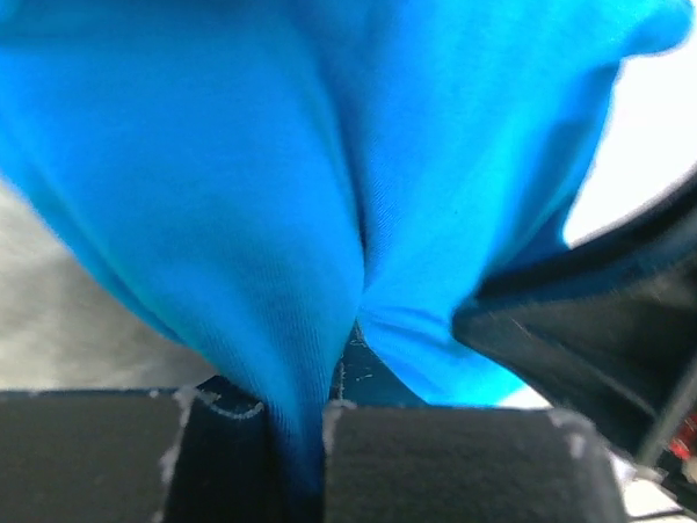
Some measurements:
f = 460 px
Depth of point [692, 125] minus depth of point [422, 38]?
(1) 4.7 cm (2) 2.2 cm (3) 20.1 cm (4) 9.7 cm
3

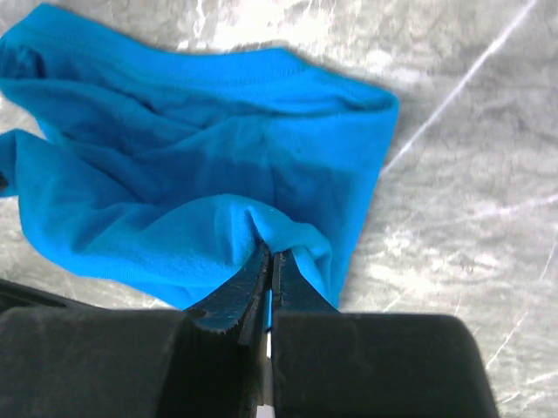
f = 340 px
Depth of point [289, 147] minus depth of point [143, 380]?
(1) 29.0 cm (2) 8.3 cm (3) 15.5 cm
3

